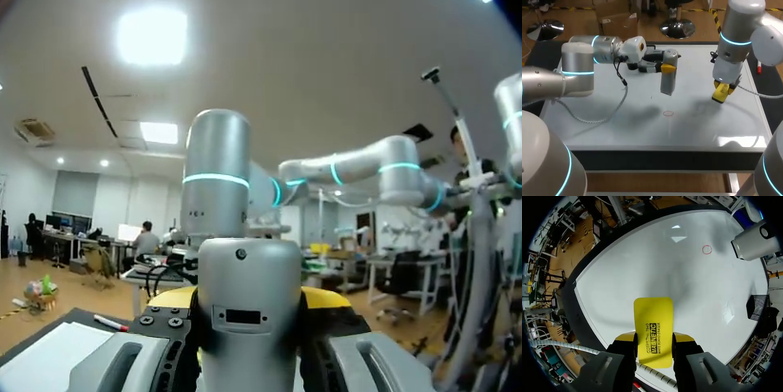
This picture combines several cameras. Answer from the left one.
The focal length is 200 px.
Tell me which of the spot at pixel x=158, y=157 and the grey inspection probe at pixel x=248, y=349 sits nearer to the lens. grey inspection probe at pixel x=248, y=349
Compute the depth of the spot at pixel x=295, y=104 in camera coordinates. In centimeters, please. 227.9
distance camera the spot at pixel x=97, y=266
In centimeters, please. 236.0
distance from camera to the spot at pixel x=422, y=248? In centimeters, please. 216.9
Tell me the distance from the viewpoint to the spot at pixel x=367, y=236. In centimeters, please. 415.8
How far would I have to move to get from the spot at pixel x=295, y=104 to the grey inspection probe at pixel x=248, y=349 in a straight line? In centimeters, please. 255.2
